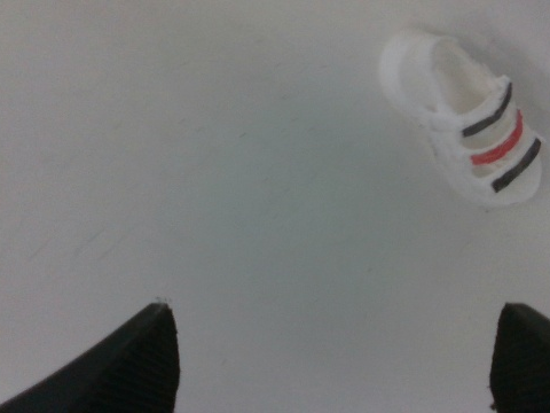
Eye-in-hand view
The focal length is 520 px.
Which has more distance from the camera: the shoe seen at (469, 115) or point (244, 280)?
That would be point (244, 280).
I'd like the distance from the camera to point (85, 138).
It's 294 mm away.
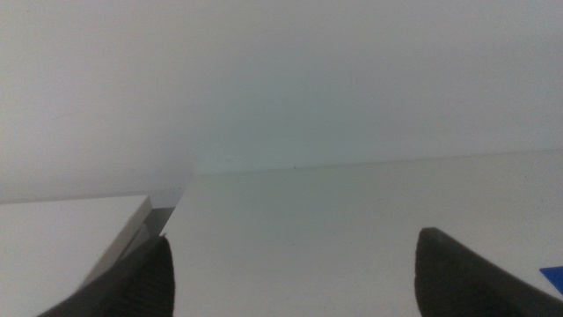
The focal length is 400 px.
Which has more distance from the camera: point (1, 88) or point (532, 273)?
That would be point (1, 88).
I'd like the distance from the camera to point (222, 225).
It's 526 mm away.
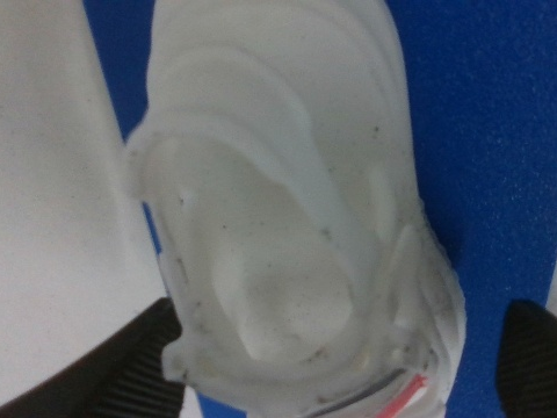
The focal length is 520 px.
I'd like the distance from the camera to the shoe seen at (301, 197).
It's 110 mm away.
